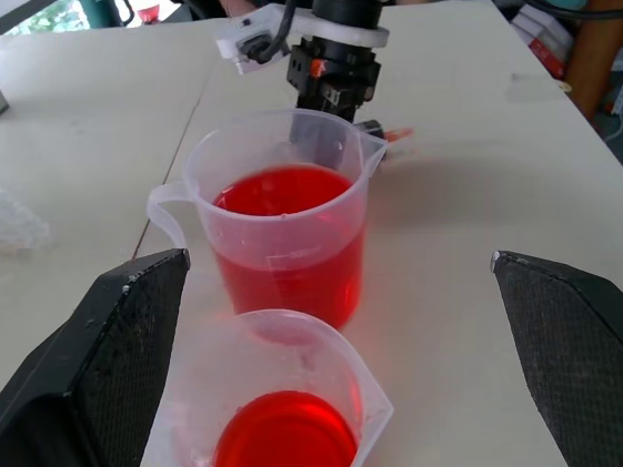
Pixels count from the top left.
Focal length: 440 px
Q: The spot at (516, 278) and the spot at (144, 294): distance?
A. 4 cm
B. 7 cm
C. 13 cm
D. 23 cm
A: B.
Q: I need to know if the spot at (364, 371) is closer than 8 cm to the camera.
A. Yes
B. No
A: B.
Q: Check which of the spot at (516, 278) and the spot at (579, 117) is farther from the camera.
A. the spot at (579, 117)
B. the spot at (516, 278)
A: A.
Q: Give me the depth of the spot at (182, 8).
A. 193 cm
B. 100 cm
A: B.
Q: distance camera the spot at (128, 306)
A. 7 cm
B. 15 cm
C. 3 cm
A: A.
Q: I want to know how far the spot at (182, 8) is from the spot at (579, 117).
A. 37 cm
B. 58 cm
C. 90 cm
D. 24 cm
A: C.
